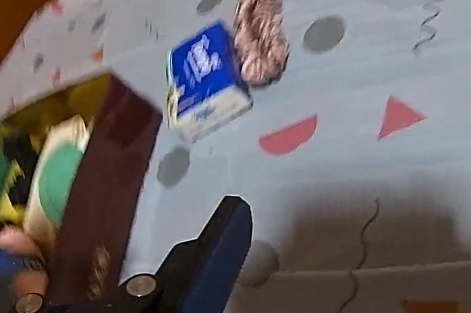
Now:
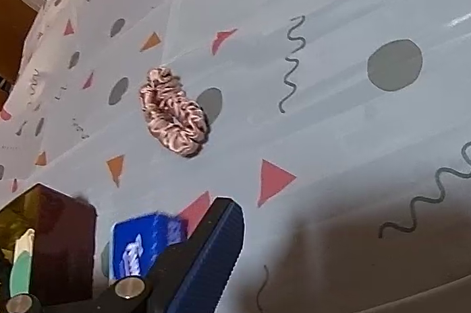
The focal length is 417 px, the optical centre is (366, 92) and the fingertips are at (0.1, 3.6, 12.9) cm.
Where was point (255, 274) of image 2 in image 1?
[363, 206]
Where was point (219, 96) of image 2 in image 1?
[341, 26]
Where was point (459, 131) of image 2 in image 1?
out of view
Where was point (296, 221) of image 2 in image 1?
[419, 159]
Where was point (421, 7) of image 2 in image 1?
out of view
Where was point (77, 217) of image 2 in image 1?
[139, 114]
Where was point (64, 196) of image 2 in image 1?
[129, 91]
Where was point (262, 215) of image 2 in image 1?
[380, 149]
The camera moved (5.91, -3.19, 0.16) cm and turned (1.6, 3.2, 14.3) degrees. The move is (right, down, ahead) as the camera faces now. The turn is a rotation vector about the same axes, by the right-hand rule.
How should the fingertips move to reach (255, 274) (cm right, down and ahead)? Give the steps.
Same point in image 1: (363, 206)
Lens distortion: too large to triangulate
Depth ~ 19.4 cm
Right of the camera ~ -5.7 cm
Down from the camera ~ 9.3 cm
Offset = (right, down, depth) - fingertips = (-5.7, 9.3, 19.4) - (0.1, 3.6, 12.9) = (-5.8, 5.7, 6.5) cm
Between the fingers? no
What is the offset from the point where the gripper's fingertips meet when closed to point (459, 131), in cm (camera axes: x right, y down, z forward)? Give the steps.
Same point in image 1: out of view, so can't triangulate
Depth ~ 18.7 cm
Right of the camera = (x - centre x) * depth / focal length = (459 - 366) * 18.7 / 417 = 4.2 cm
Down from the camera = (y - centre y) * depth / focal length = (131 - 92) * 18.7 / 417 = 1.7 cm
Offset = (right, down, depth) - fingertips = (4.2, 1.7, 18.7) - (0.1, 3.6, 12.9) = (4.1, -1.9, 5.8) cm
Between the fingers? no
